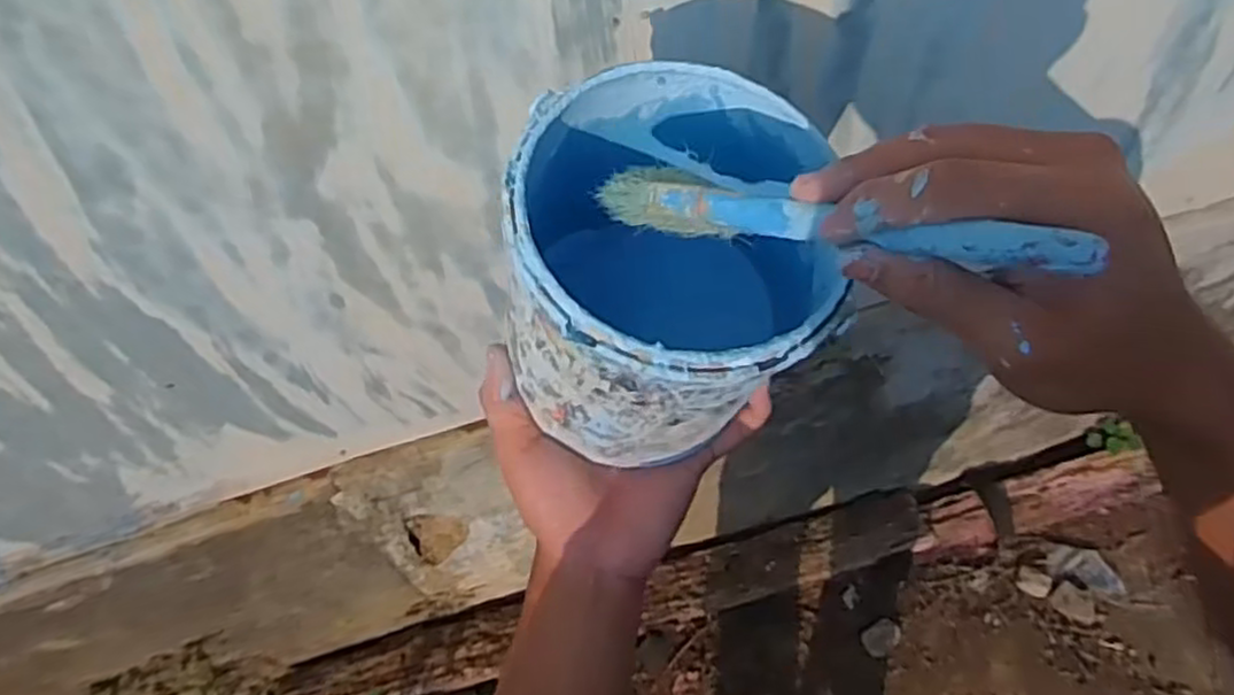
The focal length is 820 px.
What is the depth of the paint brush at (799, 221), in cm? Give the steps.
Edge pixels: (598, 188), (1103, 269)
Physical size parallel to the image plane ≈ 18.1 cm
Apparent size = √((1103 − 598)² + (269 − 188)²) = 511 px
Distance from the camera = focal length × physical size ÷ apparent size = 820 × 18.1 ÷ 511 = 29.0 cm
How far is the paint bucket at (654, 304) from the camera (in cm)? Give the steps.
Edge pixels: (674, 61), (674, 462)
Physical size parallel to the image plane ≈ 19.7 cm
Apparent size = 462 − 61 = 401 px
Distance from the camera = focal length × physical size ÷ apparent size = 820 × 19.7 ÷ 401 = 40.3 cm
